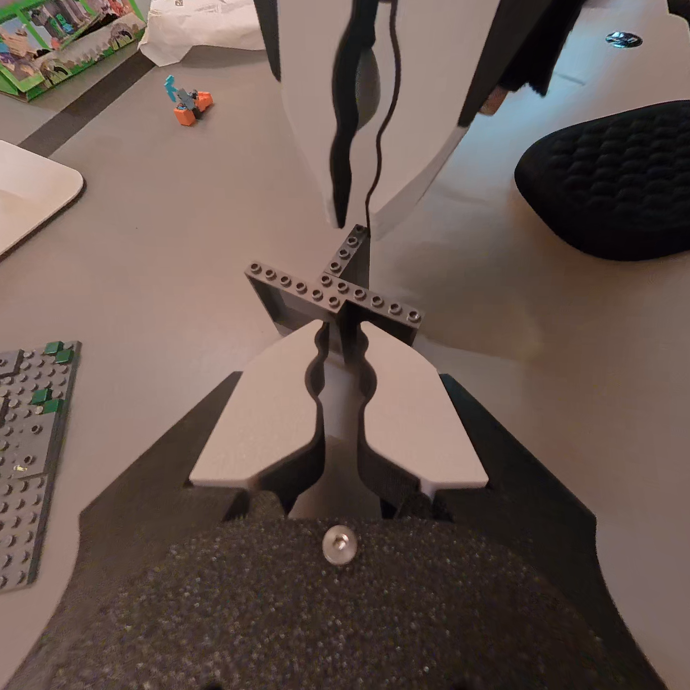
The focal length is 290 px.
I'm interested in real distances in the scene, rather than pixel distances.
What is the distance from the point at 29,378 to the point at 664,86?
0.570m

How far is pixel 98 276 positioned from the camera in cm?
21.4

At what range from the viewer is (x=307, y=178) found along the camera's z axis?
0.248 meters

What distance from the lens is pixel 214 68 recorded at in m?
0.338

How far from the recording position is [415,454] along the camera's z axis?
69 millimetres

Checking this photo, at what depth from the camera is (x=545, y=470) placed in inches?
2.63

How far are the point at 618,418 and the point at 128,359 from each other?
0.936 feet

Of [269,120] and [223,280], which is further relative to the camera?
[269,120]

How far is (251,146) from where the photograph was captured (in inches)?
10.69

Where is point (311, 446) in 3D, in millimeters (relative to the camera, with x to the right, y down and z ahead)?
(-8, 25, 70)

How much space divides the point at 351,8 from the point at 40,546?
0.252 metres

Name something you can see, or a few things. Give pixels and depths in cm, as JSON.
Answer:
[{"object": "dark grey lego assembly", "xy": [332, 294], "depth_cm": 12.3}, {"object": "table", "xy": [186, 231], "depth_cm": 22.9}]

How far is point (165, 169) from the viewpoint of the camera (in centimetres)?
26.3

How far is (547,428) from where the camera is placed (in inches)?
6.04

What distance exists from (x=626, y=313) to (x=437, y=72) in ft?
0.605

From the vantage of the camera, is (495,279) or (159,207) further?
(159,207)

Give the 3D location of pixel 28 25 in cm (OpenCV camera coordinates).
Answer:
(-33.3, -33.6, 30.5)

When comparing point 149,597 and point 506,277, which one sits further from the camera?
point 506,277
